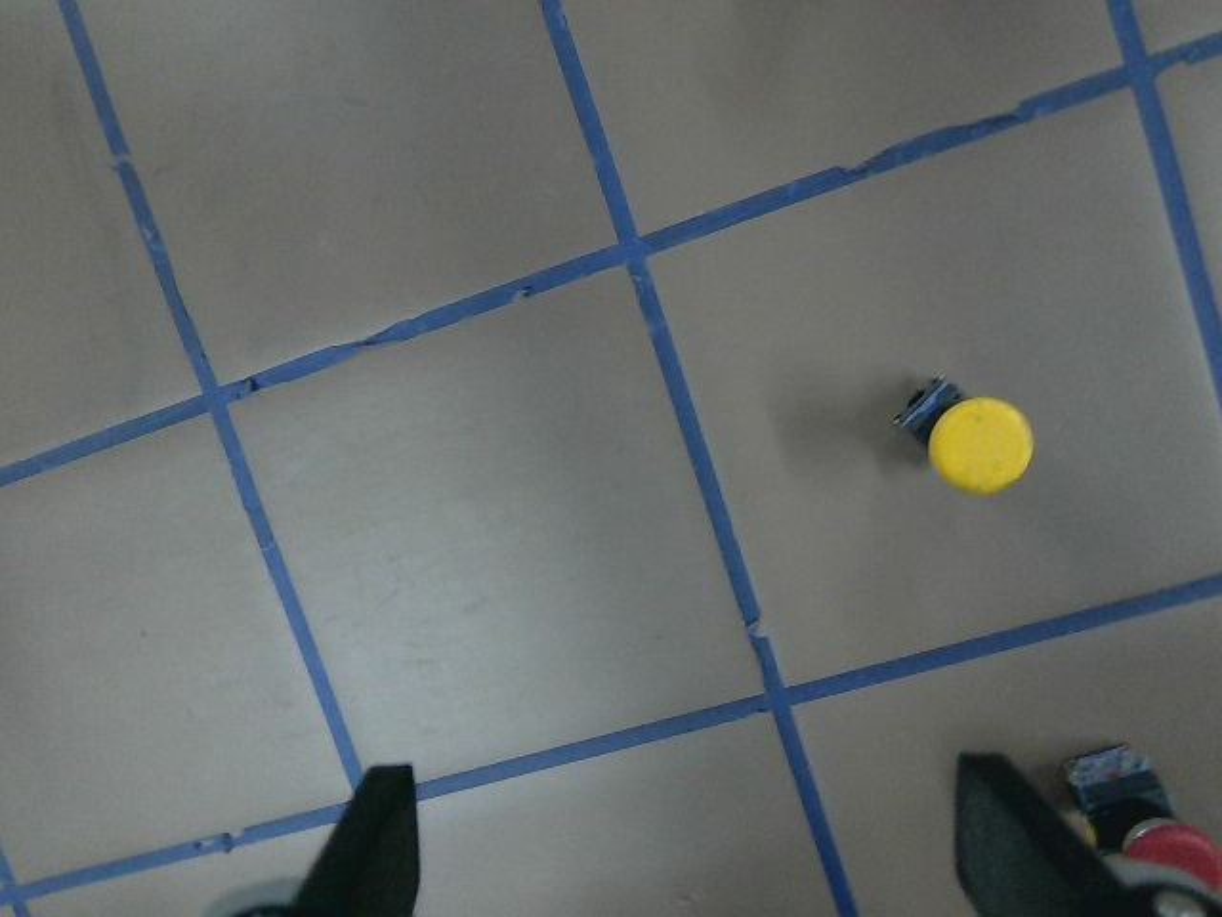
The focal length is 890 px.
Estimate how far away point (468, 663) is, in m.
0.478
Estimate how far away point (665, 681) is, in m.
0.464
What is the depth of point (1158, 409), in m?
0.410
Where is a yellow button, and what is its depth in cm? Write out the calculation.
Pixel: (982, 444)
Edge pixels: (938, 423), (1025, 466)
Apparent size = sqrt((1025 - 938)^2 + (466 - 423)^2) = 97 px
True size ≈ 3.7 cm
Depth = focal length * true size / apparent size = 890 * 3.7 / 97 = 33.9 cm
